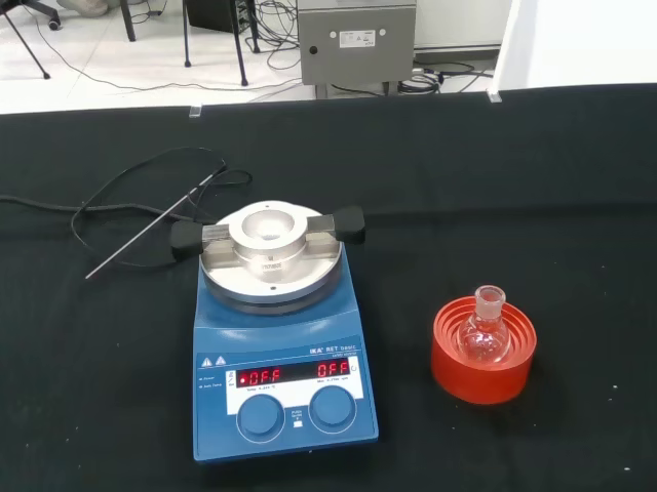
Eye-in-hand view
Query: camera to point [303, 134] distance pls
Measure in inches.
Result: 38.3
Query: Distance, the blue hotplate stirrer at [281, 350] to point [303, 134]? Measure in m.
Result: 0.480
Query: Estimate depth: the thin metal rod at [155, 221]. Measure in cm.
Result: 80.4
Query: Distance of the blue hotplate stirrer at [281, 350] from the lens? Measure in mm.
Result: 575
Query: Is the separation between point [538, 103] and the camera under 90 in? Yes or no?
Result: Yes.
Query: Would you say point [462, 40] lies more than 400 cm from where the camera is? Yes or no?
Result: No.
